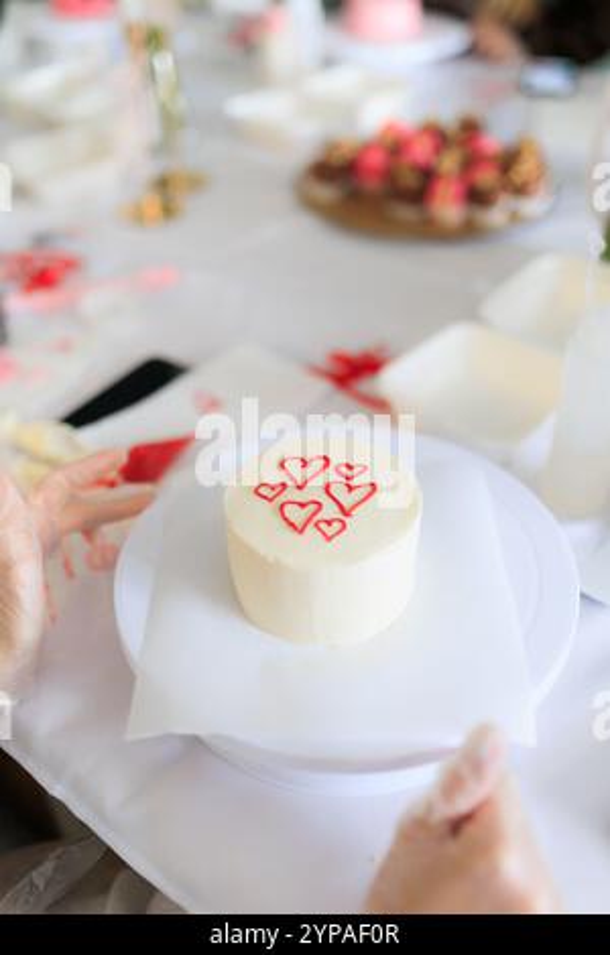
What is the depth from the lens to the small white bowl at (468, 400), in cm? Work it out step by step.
Opposite edges: (395, 358), (548, 418)
Physical span across the view ≈ 16.5 cm
Span in pixels = √((548 − 395)² + (418 − 358)²) = 164 px
Focal length ≈ 960 px
Distance from the camera = focal length × physical span ÷ span in pixels = 960 × 16.5 ÷ 164 = 96.6 cm
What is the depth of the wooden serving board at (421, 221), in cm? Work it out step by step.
Opposite edges: (296, 194), (542, 214)
Physical span across the view ≈ 33.4 cm
Span in pixels = √((542 − 296)² + (214 − 194)²) = 247 px
Distance from the camera = focal length × physical span ÷ span in pixels = 960 × 33.4 ÷ 247 = 129.8 cm
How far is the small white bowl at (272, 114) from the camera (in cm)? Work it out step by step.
Opposite edges: (228, 120), (315, 121)
Physical span across the view ≈ 14.6 cm
Span in pixels = √((315 − 228)² + (121 − 120)²) = 87 px
Distance from the camera = focal length × physical span ÷ span in pixels = 960 × 14.6 ÷ 87 = 161.1 cm
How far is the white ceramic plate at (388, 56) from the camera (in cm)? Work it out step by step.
Opposite edges: (326, 49), (470, 39)
Physical span across the view ≈ 27.2 cm
Span in pixels = √((470 − 326)² + (49 − 39)²) = 144 px
Distance from the camera = focal length × physical span ÷ span in pixels = 960 × 27.2 ÷ 144 = 181.3 cm
